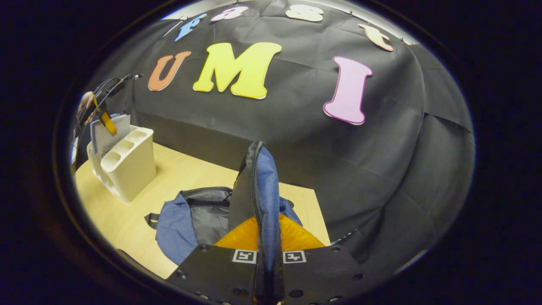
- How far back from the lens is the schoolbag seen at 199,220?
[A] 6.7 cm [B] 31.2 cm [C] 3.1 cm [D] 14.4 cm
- [B]
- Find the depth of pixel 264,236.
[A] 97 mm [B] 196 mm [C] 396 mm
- [A]
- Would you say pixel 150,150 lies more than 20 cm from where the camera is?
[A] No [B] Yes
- [B]
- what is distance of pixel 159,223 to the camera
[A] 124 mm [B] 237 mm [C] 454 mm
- [B]
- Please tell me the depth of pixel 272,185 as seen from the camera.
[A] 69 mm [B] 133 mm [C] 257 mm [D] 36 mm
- [B]
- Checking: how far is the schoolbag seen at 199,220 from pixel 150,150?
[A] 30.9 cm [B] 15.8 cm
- [A]
